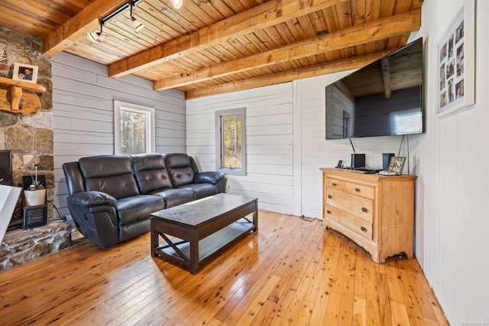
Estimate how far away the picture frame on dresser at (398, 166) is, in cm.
230.3
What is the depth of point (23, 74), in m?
2.613
